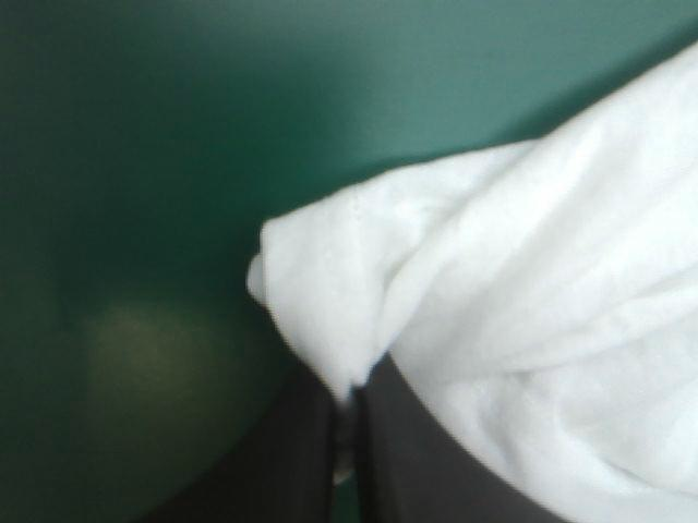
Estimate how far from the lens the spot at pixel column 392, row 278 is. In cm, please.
The depth is 11.2 centimeters.
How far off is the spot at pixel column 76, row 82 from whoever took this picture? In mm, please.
The depth is 106 millimeters.
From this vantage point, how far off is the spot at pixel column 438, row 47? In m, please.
I'd estimate 0.108 meters.
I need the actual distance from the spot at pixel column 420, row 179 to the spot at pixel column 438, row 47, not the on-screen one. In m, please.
My estimate is 0.026 meters.
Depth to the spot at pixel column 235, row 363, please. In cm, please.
I'd estimate 12.7 centimeters.
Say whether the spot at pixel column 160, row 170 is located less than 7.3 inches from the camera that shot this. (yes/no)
Yes
